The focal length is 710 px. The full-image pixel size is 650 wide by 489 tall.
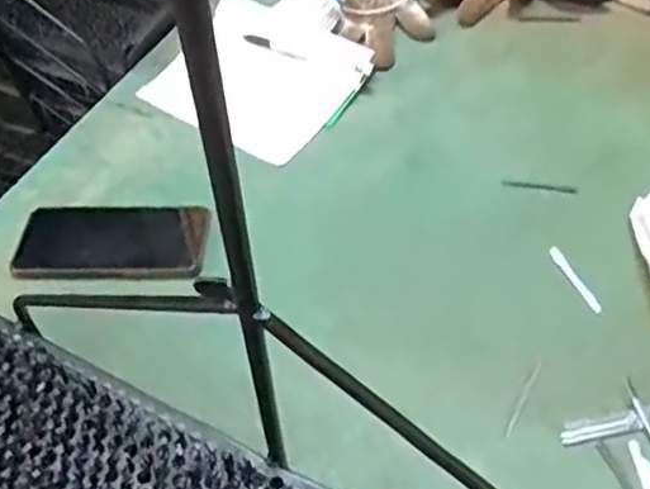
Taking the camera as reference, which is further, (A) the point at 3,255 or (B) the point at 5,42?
(B) the point at 5,42

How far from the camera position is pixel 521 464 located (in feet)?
1.54

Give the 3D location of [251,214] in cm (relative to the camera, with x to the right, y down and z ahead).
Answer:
(-6.5, -2.6, 62.4)

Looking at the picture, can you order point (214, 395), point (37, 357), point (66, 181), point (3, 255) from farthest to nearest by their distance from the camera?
point (66, 181), point (3, 255), point (214, 395), point (37, 357)

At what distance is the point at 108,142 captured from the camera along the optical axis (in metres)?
0.73

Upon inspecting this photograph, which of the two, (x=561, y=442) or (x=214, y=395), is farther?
(x=214, y=395)

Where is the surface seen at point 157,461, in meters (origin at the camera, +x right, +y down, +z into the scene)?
(-0.099, 0.128, 0.420)

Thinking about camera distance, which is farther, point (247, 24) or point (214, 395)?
point (247, 24)

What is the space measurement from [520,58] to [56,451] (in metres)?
0.59

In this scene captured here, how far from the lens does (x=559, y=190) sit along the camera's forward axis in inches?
25.71

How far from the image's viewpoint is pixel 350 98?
29.34 inches

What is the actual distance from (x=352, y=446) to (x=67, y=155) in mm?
427

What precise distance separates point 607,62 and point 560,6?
11.2cm

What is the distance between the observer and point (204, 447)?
16.76 inches

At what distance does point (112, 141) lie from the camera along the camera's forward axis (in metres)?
0.73

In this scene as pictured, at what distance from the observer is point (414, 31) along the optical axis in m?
0.81

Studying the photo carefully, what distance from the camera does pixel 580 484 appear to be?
18.31 inches

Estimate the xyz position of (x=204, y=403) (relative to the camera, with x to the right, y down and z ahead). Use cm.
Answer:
(-9.6, 12.6, 56.5)

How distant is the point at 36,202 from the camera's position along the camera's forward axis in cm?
65.9

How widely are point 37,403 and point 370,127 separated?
0.42 m

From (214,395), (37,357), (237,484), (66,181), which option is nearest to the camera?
(237,484)

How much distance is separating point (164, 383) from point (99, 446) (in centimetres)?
15.6

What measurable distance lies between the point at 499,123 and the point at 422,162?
0.09m
